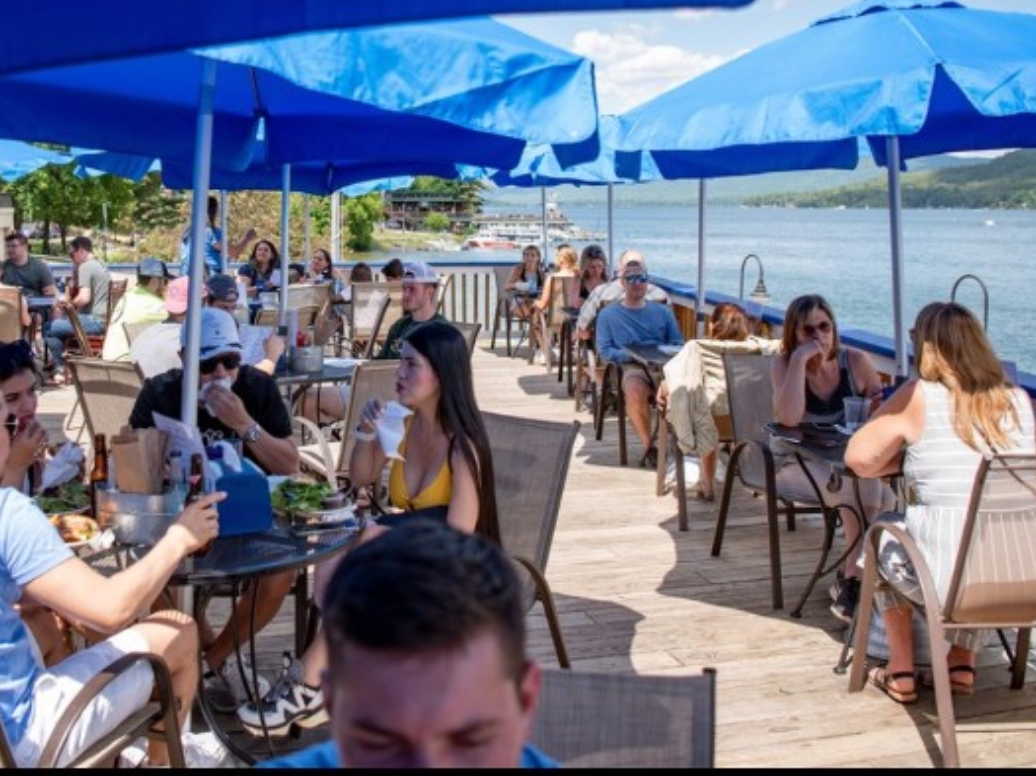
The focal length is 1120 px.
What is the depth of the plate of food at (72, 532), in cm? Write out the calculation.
Opposite edges: (56, 529), (103, 530)
Real size ~ 14.2 cm
Apparent size = sqrt((103 - 56)**2 + (530 - 529)**2) = 47 px
Distance = focal length * real size / apparent size = 1120 * 14.2 / 47 = 338.4 cm
